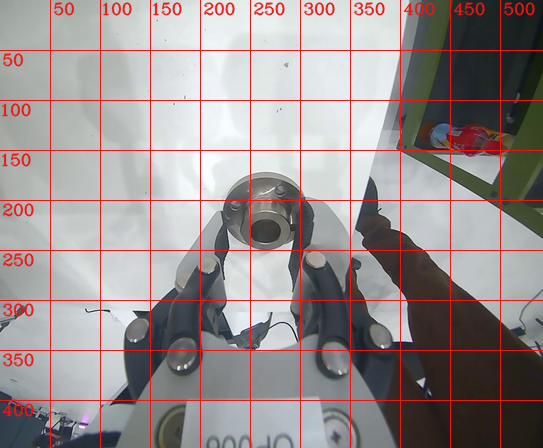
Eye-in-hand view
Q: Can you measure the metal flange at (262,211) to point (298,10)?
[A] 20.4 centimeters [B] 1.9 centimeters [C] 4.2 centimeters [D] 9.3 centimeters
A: D
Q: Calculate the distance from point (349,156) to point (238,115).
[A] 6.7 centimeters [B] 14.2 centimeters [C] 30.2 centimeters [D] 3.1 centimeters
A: A
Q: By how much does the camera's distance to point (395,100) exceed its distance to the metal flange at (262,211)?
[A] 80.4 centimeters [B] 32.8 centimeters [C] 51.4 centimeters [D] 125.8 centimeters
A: C
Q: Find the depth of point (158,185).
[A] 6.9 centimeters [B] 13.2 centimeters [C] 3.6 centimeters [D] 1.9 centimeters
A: B
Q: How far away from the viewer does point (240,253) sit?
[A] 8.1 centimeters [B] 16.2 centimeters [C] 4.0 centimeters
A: B
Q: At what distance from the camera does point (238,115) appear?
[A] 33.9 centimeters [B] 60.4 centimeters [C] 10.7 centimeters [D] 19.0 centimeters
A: C
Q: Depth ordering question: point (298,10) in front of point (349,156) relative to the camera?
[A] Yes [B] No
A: A
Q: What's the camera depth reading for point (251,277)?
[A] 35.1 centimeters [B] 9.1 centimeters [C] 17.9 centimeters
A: C
